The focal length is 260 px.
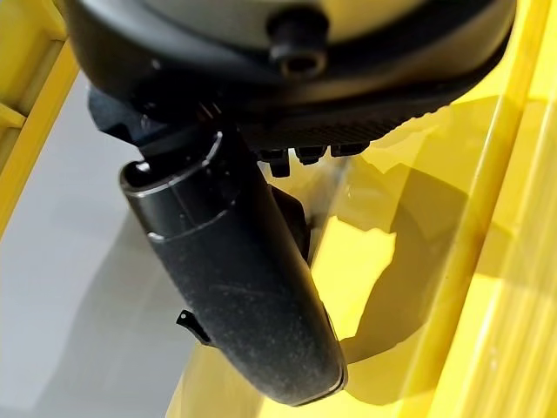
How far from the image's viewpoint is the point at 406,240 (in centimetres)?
13.2

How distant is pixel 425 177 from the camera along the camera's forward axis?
134 millimetres

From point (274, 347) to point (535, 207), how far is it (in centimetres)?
11.9

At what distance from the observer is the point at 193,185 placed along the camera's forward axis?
0.056m

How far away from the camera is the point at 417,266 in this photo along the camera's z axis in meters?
0.124

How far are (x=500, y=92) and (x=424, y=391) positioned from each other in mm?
135

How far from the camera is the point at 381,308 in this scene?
0.131 m

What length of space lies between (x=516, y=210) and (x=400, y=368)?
83mm

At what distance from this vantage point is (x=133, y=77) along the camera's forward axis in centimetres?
5.1

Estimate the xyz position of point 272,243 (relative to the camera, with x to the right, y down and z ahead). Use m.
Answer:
(-0.001, 0.006, 0.064)

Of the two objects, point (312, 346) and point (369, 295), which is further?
point (369, 295)

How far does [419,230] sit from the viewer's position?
0.128 m

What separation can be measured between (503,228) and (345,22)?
4.29 inches

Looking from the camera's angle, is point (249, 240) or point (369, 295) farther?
point (369, 295)

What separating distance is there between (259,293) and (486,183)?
4.44 inches

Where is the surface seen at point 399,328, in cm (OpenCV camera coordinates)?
(5.7, 5.2, 12.2)

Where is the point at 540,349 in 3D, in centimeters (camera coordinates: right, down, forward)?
(11.2, 5.6, 10.9)

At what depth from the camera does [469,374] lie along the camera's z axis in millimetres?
102

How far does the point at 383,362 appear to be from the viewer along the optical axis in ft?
0.402

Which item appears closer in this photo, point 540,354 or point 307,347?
point 307,347

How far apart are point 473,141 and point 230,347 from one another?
0.134 metres
